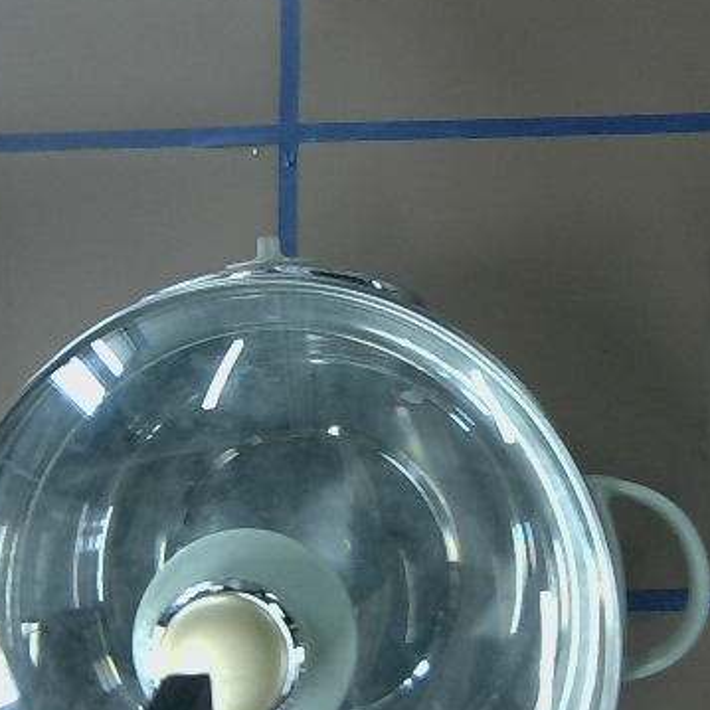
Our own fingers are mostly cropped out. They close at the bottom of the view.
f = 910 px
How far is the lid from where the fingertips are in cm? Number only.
25.5
